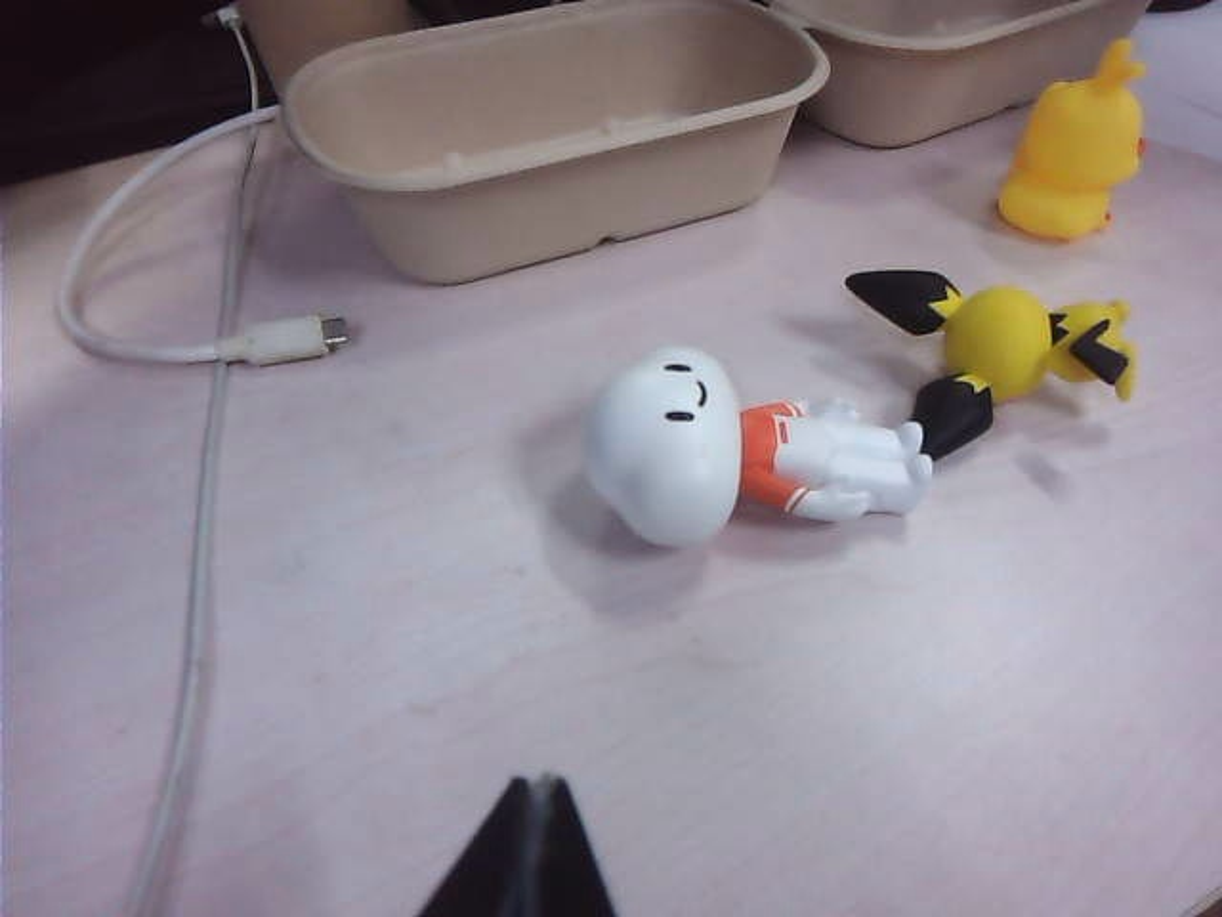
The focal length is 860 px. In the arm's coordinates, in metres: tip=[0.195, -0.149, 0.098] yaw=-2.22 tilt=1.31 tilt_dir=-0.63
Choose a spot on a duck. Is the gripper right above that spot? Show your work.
Duck: pixel (1074, 144)
Spot straight below the gripper: below the image
Offset right in the image ≈ 0.151 m
Offset up in the image ≈ 0.241 m
Image right, in the arm's axes = (cos(yaw), sin(yaw)) = (cos(-2.22), sin(-2.22)) = (-0.605, -0.797)
Image up, in the arm's axes = (-sin(yaw), cos(yaw)) = (0.797, -0.605)
Move = offset right * image right + offset up * image up = 0.151 * (-0.605, -0.797) + 0.241 * (0.797, -0.605) = (0.101, -0.266) m
Target = tip + move = (0.195, -0.149) + (0.101, -0.266) = (0.296, -0.415) m
Length of the move = sqrt(0.101^2 + (-0.266)^2) = 0.285 m
Lined up (within 0.02 m)? 0.285 >= 0.02, so no
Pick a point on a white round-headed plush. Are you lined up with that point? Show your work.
White round-headed plush: pixel (669, 446)
Spot straight below the gripper: below the image
Offset right in the image ≈ 0.015 m
Offset up in the image ≈ 0.103 m
Image right, in the arm's axes = (cos(yaw), sin(yaw)) = (cos(-2.22), sin(-2.22)) = (-0.605, -0.797)
Image up, in the arm's axes = (-sin(yaw), cos(yaw)) = (0.797, -0.605)
Move = offset right * image right + offset up * image up = 0.015 * (-0.605, -0.797) + 0.103 * (0.797, -0.605) = (0.073, -0.074) m
Target = tip + move = (0.195, -0.149) + (0.073, -0.074) = (0.268, -0.223) m
Length of the move = sqrt(0.073^2 + (-0.074)^2) = 0.104 m
Lined up (within 0.02 m)? 0.104 >= 0.02, so no
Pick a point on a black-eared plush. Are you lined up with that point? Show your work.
Black-eared plush: pixel (1012, 339)
Spot straight below the gripper: below the image
Offset right in the image ≈ 0.109 m
Offset up in the image ≈ 0.153 m
Image right, in the arm's axes = (cos(yaw), sin(yaw)) = (cos(-2.22), sin(-2.22)) = (-0.605, -0.797)
Image up, in the arm's axes = (-sin(yaw), cos(yaw)) = (0.797, -0.605)
Move = offset right * image right + offset up * image up = 0.109 * (-0.605, -0.797) + 0.153 * (0.797, -0.605) = (0.056, -0.179) m
Target = tip + move = (0.195, -0.149) + (0.056, -0.179) = (0.251, -0.328) m
Length of the move = sqrt(0.056^2 + (-0.179)^2) = 0.188 m
Lined up (within 0.02 m)? 0.188 >= 0.02, so no
